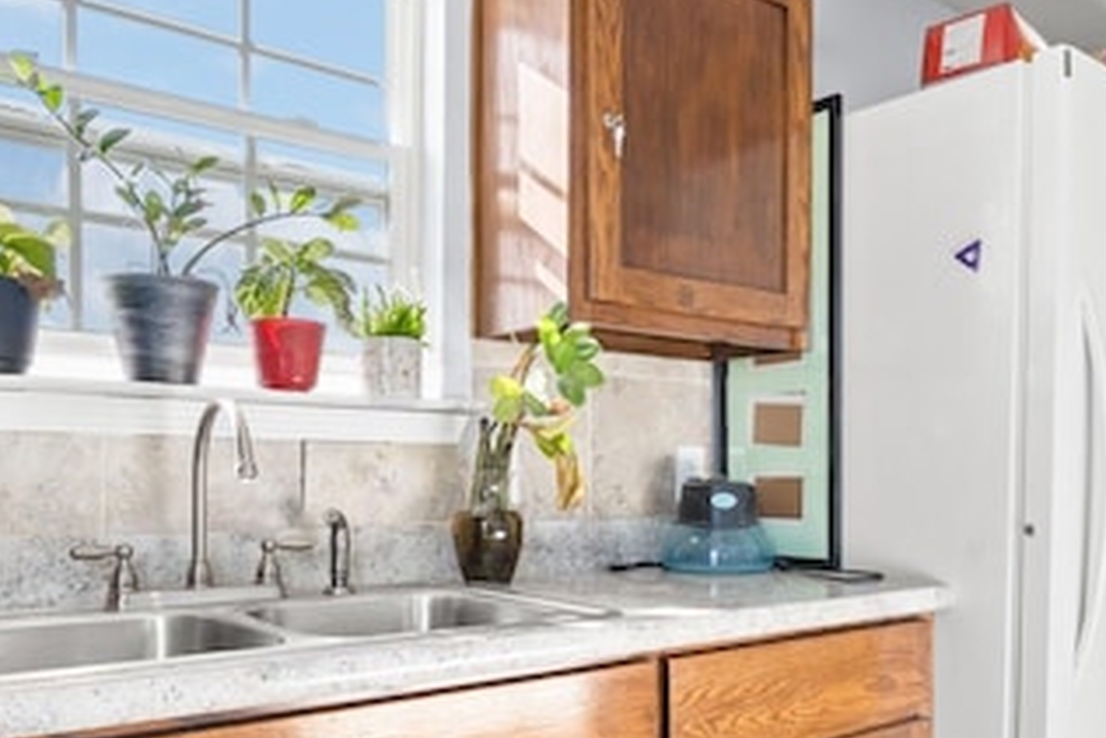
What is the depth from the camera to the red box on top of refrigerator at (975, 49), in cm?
216.4
